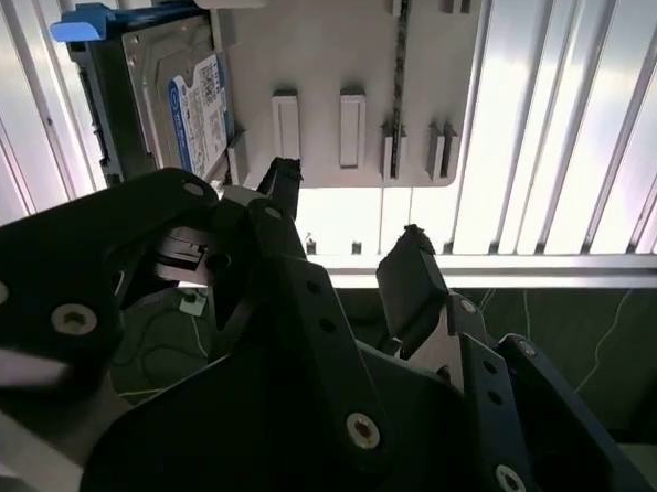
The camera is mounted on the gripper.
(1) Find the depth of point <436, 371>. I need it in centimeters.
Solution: approx. 10.2 centimeters
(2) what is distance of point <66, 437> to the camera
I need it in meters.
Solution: approx. 0.057 meters
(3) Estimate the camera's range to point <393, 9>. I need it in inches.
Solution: approx. 10.2 inches
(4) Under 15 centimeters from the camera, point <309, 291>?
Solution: yes
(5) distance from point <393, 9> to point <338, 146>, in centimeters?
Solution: approx. 10.0 centimeters
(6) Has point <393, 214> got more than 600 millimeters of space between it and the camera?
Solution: no
